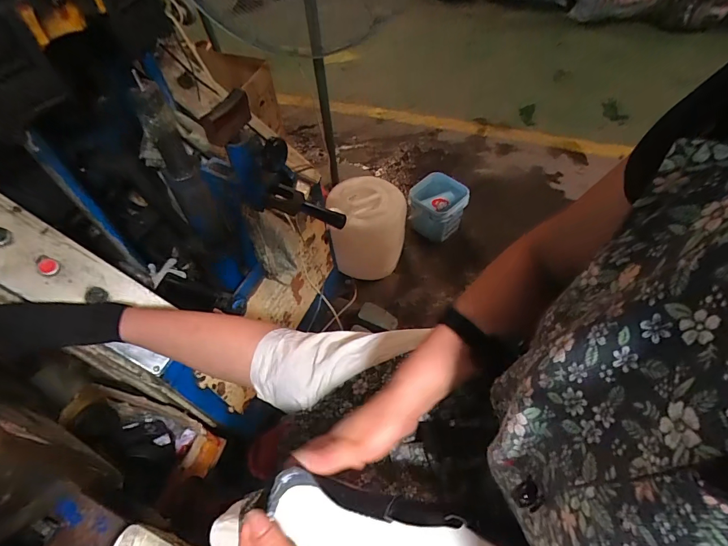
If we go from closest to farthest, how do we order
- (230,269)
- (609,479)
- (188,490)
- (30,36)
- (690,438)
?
1. (690,438)
2. (609,479)
3. (30,36)
4. (188,490)
5. (230,269)

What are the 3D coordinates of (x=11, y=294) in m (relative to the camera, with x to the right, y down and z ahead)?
(-0.613, 0.037, 0.669)

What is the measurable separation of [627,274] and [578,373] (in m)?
0.069

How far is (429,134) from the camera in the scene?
2.274m

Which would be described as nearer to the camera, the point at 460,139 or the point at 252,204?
the point at 252,204

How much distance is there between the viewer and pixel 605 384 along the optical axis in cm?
21.4

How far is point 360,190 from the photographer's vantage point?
148.5cm

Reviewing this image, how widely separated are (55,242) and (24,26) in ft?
1.150

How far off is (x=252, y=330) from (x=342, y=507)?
0.340 metres

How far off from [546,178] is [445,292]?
0.900 m

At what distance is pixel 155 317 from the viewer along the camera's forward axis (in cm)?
62.6

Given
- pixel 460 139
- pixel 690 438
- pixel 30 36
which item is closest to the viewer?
pixel 690 438

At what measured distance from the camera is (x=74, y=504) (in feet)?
1.850

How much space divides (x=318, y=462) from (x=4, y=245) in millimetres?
693

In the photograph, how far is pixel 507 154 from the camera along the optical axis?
2129 mm

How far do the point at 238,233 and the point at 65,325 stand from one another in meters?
0.367

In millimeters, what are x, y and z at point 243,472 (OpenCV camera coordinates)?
(-367, 610, 1174)

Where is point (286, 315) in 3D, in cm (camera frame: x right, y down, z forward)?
(-22.9, 12.6, 113.6)

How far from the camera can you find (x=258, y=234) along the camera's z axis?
897mm

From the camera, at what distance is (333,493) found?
35.0cm

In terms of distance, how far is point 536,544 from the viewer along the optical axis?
11.51 inches

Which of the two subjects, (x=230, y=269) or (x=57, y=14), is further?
(x=230, y=269)

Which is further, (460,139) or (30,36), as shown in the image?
(460,139)
